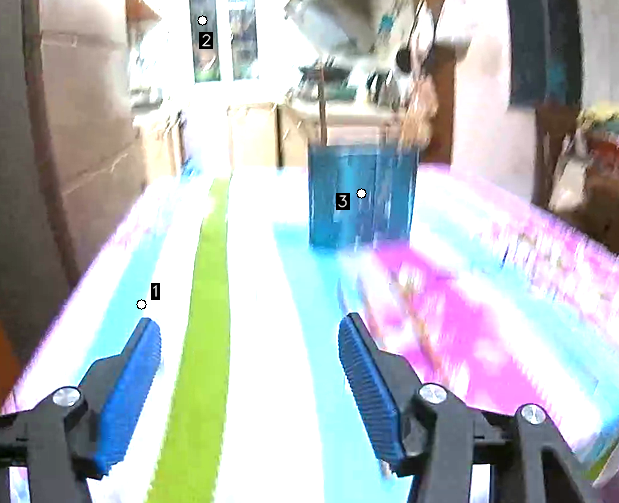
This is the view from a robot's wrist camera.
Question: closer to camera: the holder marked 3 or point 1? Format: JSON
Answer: {"answer": "point 1"}

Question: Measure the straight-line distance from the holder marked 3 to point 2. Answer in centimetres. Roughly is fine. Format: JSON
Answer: {"answer_cm": 341}

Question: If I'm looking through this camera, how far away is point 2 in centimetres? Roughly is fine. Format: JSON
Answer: {"answer_cm": 289}

